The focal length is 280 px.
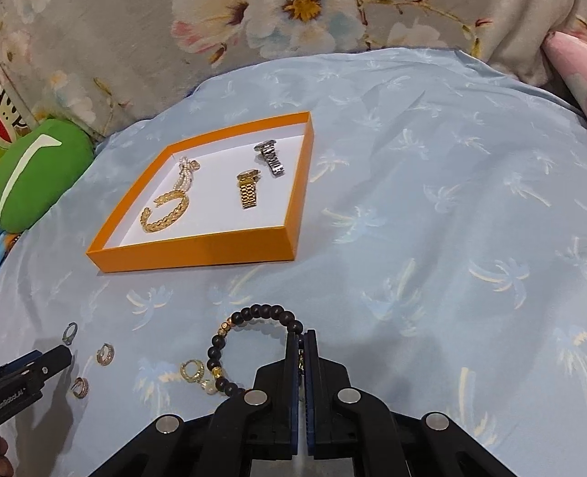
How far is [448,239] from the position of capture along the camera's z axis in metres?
0.175

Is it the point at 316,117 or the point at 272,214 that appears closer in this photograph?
the point at 272,214

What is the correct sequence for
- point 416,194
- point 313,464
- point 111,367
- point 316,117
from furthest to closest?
point 316,117 > point 416,194 > point 111,367 > point 313,464

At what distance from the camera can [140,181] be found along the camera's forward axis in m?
0.309

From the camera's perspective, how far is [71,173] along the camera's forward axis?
0.526 m

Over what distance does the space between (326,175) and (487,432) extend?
0.239 meters

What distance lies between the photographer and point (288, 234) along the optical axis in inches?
7.05

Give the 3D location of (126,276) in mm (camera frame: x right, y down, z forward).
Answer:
(-156, 31, 230)

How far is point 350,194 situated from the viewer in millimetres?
232

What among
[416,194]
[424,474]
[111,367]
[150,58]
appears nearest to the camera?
[424,474]

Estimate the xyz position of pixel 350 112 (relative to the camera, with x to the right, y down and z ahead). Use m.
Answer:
(0.074, -0.171, 0.349)

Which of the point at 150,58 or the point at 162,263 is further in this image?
the point at 150,58

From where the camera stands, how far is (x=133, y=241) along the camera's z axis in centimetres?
26.6

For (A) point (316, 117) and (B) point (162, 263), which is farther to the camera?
(A) point (316, 117)

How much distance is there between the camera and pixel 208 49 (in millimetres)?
467

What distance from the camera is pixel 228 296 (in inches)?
7.31

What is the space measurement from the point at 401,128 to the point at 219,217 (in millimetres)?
219

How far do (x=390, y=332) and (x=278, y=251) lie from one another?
89 millimetres

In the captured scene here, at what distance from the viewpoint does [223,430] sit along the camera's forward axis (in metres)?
0.059

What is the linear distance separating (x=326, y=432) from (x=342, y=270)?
0.401 ft

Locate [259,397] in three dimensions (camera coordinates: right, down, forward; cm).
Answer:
(-1.0, 4.7, 7.4)

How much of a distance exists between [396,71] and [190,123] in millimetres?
368

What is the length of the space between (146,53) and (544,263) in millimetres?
713
